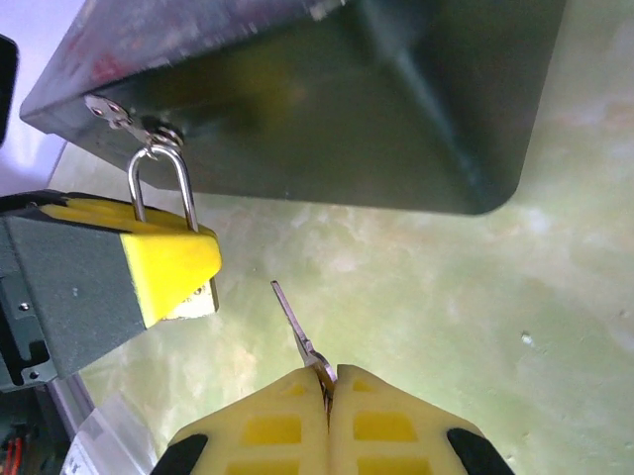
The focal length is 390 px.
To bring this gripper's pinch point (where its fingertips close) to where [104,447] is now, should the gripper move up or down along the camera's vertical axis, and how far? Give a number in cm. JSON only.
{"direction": "down", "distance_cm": 8.6}

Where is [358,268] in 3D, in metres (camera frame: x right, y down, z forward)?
(0.017, 0.013, 0.169)

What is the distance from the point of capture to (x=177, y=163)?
15.0 cm

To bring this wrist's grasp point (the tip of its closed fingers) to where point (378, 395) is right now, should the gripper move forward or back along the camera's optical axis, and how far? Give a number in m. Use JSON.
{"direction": "back", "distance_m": 0.017}

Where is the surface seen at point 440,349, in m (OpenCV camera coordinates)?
(0.043, 0.040, 0.138)

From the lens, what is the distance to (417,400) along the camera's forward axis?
0.074m

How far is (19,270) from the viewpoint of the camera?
4.95 inches

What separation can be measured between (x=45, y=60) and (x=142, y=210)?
0.547 meters

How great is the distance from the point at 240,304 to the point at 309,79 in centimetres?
15.0

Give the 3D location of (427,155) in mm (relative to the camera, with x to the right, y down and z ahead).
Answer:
(29, -22, 102)

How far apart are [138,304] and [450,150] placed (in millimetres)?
113

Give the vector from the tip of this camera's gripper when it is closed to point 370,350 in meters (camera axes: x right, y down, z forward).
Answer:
(0.019, 0.009, 0.062)

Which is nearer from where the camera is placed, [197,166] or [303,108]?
[303,108]

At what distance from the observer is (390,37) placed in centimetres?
6.9

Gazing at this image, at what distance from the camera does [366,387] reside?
7.9 centimetres

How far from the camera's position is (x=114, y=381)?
10.59 inches

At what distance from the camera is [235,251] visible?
22.6cm

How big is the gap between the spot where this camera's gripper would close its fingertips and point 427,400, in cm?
6.0

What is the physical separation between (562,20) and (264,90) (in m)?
0.123

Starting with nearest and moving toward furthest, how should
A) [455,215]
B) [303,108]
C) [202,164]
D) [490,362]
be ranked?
[303,108] < [490,362] < [455,215] < [202,164]

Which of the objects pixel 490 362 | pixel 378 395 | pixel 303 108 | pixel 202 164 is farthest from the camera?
pixel 202 164

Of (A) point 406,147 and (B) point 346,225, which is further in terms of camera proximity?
(B) point 346,225

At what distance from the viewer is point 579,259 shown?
11.9cm

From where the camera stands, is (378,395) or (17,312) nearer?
(378,395)

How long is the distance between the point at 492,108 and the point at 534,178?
48mm

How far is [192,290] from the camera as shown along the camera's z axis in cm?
15.1

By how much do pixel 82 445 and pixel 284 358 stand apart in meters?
0.147
